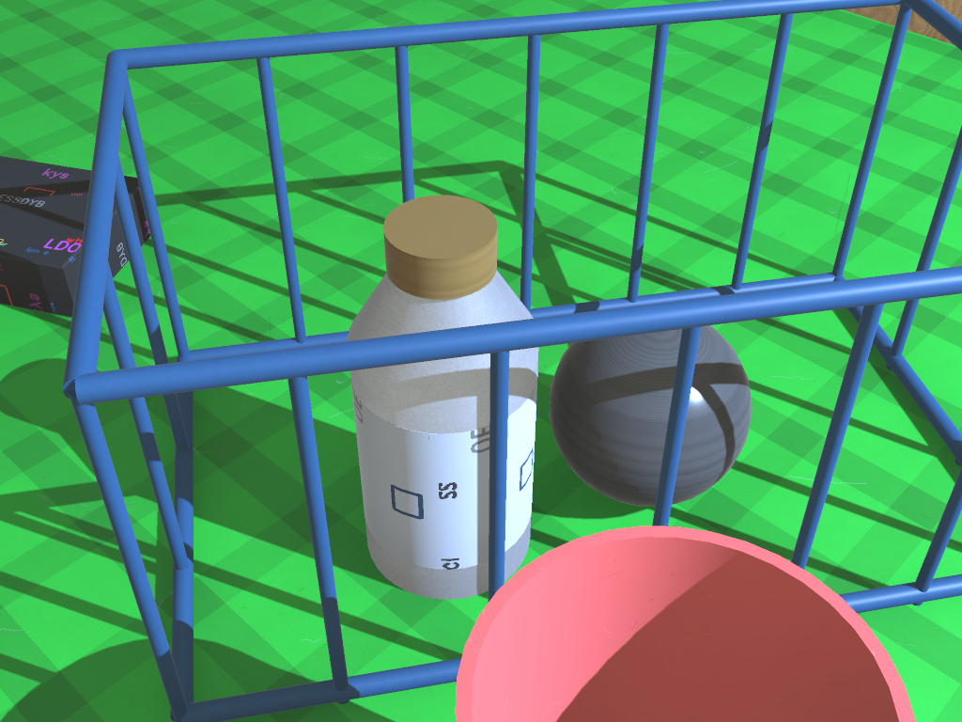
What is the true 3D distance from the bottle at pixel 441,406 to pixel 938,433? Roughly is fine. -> roughly 21 cm
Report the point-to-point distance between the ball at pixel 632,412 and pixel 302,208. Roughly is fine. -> roughly 24 cm
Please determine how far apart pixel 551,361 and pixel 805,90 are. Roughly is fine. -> roughly 28 cm
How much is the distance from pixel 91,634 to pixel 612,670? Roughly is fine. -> roughly 18 cm
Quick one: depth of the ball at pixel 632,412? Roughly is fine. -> roughly 34 cm
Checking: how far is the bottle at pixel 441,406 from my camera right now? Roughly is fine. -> roughly 30 cm
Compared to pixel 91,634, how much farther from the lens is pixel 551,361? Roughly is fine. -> roughly 10 cm
